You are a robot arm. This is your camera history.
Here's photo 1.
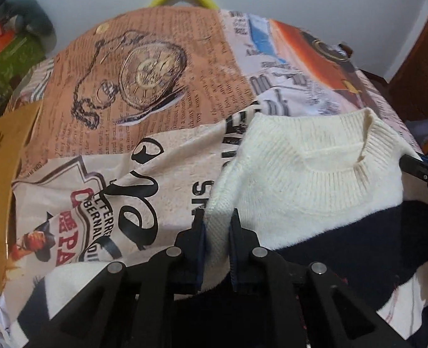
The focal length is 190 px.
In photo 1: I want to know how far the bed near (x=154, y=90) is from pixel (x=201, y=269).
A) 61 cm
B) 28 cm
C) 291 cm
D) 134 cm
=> B
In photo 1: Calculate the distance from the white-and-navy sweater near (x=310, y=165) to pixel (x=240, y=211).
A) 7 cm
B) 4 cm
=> A
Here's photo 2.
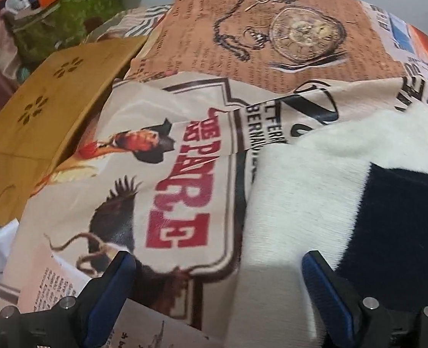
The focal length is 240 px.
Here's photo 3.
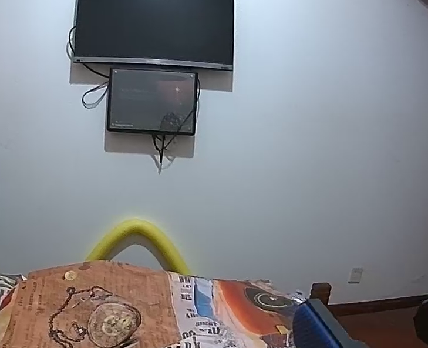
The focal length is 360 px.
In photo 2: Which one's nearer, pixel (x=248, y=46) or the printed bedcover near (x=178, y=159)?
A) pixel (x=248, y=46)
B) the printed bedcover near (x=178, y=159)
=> B
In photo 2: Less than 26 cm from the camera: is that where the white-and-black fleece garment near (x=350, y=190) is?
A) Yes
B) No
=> A
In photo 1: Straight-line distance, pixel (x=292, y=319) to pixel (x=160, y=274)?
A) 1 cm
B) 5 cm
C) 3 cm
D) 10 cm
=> B
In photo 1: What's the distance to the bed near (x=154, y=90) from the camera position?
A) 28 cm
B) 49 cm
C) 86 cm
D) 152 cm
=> A
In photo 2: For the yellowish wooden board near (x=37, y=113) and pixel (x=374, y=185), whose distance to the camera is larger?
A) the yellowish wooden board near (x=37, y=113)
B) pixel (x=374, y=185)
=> A
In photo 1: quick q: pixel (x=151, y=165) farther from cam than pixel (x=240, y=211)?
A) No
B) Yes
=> B
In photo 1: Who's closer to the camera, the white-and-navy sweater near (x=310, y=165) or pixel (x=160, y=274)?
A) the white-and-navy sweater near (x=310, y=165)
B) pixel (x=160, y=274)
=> B
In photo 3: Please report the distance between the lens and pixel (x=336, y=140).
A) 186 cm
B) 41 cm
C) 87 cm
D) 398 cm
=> A
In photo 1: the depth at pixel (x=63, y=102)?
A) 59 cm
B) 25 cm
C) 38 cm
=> B
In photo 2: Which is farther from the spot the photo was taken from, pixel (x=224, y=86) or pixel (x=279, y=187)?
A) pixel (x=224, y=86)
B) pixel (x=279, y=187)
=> A
